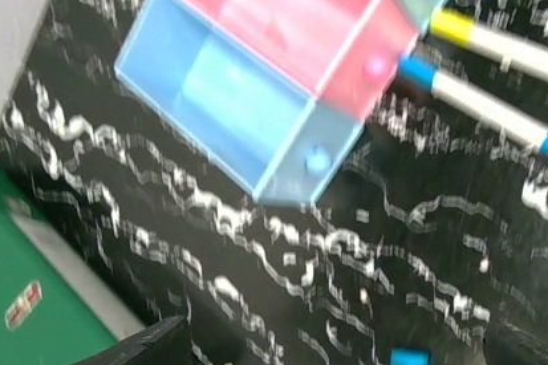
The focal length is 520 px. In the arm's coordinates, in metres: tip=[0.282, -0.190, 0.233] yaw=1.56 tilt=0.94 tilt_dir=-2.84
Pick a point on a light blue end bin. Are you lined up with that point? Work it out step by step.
Light blue end bin: pixel (207, 102)
Going straight down, the gripper lands at: (467, 294)
Gap right in the image ≈ -0.217 m
Gap up in the image ≈ 0.155 m
Image right, in the arm's axes = (cos(yaw), sin(yaw)) = (cos(1.56), sin(1.56)) = (0.011, 1.000)
Image up, in the arm's axes = (-sin(yaw), cos(yaw)) = (-1.000, 0.011)
Move = gap right × image right + gap up × image up = -0.217 × (0.011, 1.000) + 0.155 × (-1.000, 0.011) = (-0.157, -0.215) m
Target = tip + move = (0.282, -0.190) + (-0.157, -0.215) = (0.125, -0.405) m
Distance to move = √((-0.157)² + (-0.215)²) = 0.266 m
Lined up (within 0.02 m)? 0.266 ≥ 0.02, so no
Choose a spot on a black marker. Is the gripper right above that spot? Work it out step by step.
Black marker: pixel (409, 364)
Going straight down, the gripper lands at: (467, 294)
Gap right in the image ≈ -0.036 m
Gap up in the image ≈ -0.048 m
Image right, in the arm's axes = (cos(yaw), sin(yaw)) = (cos(1.56), sin(1.56)) = (0.011, 1.000)
Image up, in the arm's axes = (-sin(yaw), cos(yaw)) = (-1.000, 0.011)
Move = gap right × image right + gap up × image up = -0.036 × (0.011, 1.000) + (-0.048) × (-1.000, 0.011) = (0.048, -0.037) m
Target = tip + move = (0.282, -0.190) + (0.048, -0.037) = (0.330, -0.227) m
Distance to move = √(0.048² + (-0.037)²) = 0.061 m
Lined up (within 0.02 m)? 0.061 ≥ 0.02, so no
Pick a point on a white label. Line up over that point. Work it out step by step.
White label: pixel (117, 317)
Going straight down, the gripper lands at: (467, 294)
Gap right in the image ≈ -0.279 m
Gap up in the image ≈ -0.028 m
Image right, in the arm's axes = (cos(yaw), sin(yaw)) = (cos(1.56), sin(1.56)) = (0.011, 1.000)
Image up, in the arm's axes = (-sin(yaw), cos(yaw)) = (-1.000, 0.011)
Move = gap right × image right + gap up × image up = -0.279 × (0.011, 1.000) + (-0.028) × (-1.000, 0.011) = (0.025, -0.279) m
Target = tip + move = (0.282, -0.190) + (0.025, -0.279) = (0.307, -0.469) m
Distance to move = √(0.025² + (-0.279)²) = 0.280 m
Already lined up (within 0.02 m)? 0.280 ≥ 0.02, so no
